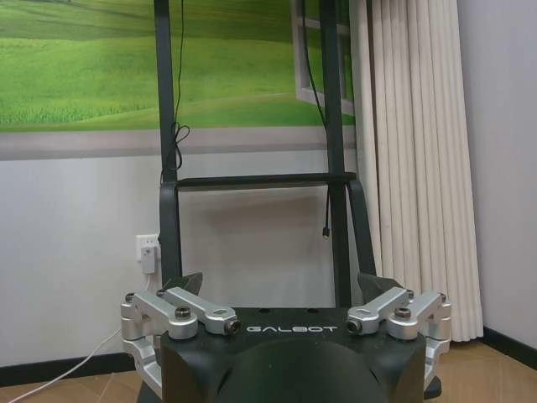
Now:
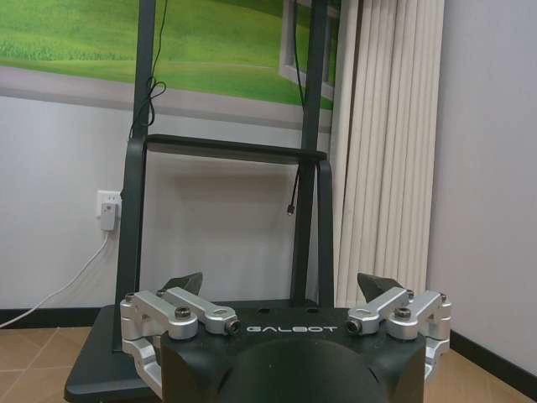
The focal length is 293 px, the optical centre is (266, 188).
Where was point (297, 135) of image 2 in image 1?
[323, 155]
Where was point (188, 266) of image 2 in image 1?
[230, 300]
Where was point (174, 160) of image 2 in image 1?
[205, 197]
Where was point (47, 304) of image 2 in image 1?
[101, 351]
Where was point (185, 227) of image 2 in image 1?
[222, 261]
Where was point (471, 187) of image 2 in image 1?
[516, 187]
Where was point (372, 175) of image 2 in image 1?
[406, 187]
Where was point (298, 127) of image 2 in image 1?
[322, 147]
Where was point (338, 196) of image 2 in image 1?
[373, 213]
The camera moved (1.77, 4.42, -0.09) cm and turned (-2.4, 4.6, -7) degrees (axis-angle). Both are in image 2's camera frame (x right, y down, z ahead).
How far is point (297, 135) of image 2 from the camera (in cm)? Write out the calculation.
In image 1: (323, 155)
Lens distortion: small
Corrected for the turn = (323, 155) rotated by (2.4, -4.6, 7) degrees = (303, 149)
Disparity in y = 149 - 135 = 14 px
Pixels from centre = 149 - 188 = -39 px
Depth = (focal length · move down - pixels from centre · move ahead) / disparity = (293 · 4.42 - (-39) · (-0.09)) / 14 = (1295.06 - 3.51) / 14 = 1291.55 / 14 = 92.3 cm
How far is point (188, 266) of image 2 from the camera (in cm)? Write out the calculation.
In image 1: (230, 300)
Lens distortion: small
Corrected for the turn = (230, 300) rotated by (2.4, -4.6, 7) degrees = (194, 281)
Disparity in y = 281 - 266 = 15 px
Pixels from centre = 281 - 188 = 93 px
Depth = (focal length · move down - pixels from centre · move ahead) / disparity = (293 · 4.42 - 93 · (-0.09)) / 15 = (1295.06 - (-8.37)) / 15 = 1303.43 / 15 = 86.9 cm
